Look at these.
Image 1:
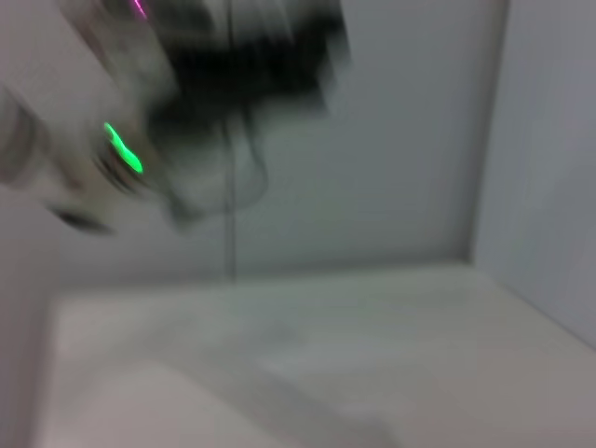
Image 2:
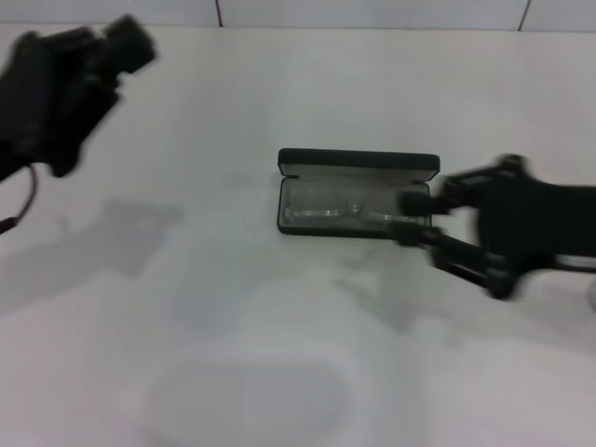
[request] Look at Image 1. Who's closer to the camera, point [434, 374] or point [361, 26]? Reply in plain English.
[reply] Depth-wise, of point [434, 374] and point [361, 26], the nearer is point [434, 374].
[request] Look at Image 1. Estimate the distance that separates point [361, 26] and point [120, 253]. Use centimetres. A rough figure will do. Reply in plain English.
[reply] The real-world distance between point [361, 26] and point [120, 253] is approximately 46 cm.
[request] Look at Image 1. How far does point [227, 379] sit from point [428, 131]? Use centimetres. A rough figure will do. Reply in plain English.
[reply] From point [428, 131] to point [227, 379] it is 48 cm.
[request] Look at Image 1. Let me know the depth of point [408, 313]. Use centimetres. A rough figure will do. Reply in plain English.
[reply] The z-distance from the camera to point [408, 313] is 77 cm.
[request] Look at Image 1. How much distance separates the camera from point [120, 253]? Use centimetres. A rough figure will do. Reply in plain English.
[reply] The camera's distance to point [120, 253] comes out to 79 cm.
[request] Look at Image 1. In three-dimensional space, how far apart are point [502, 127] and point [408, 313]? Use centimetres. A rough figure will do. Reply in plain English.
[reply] The 3D distance between point [502, 127] and point [408, 313] comes to 29 cm.
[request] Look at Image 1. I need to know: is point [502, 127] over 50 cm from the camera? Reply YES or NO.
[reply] YES
